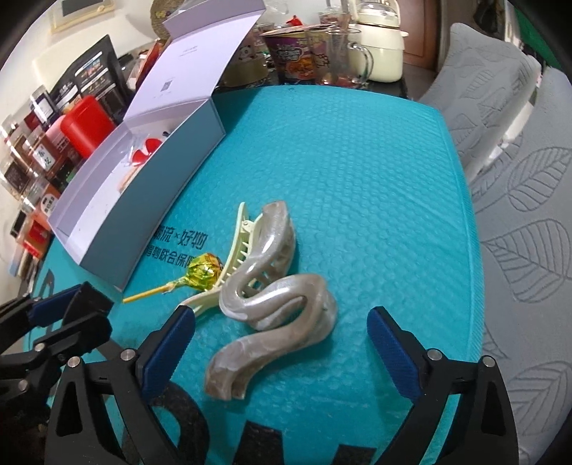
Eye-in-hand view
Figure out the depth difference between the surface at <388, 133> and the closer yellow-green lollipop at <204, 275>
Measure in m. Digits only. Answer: 0.050
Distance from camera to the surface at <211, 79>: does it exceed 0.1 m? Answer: Yes.
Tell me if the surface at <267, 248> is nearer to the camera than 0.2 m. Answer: Yes.
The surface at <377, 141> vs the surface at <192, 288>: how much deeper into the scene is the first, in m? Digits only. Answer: 0.031
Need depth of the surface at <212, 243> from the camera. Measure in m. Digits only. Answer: 0.173
